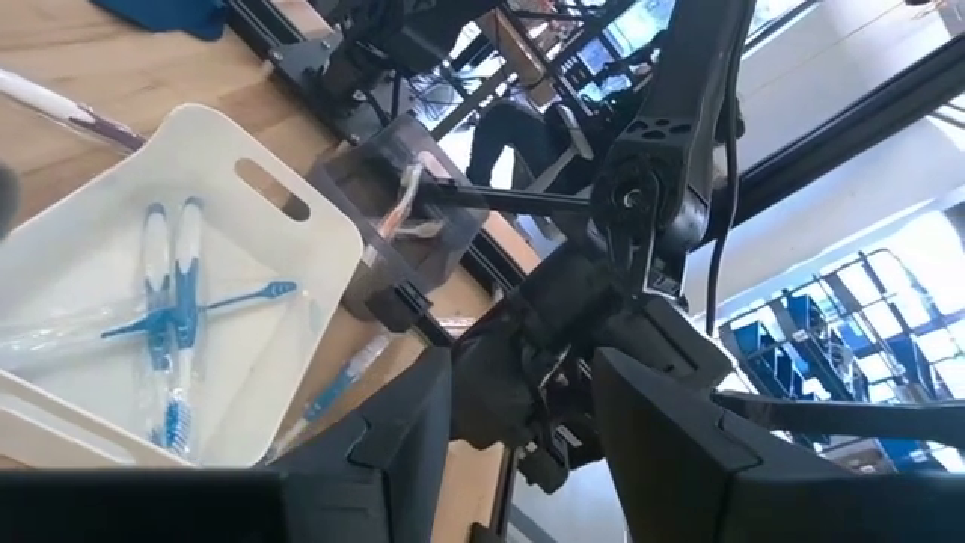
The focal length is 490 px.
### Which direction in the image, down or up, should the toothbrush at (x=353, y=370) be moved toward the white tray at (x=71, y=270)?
Up

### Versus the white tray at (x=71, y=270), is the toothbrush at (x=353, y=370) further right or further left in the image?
Right

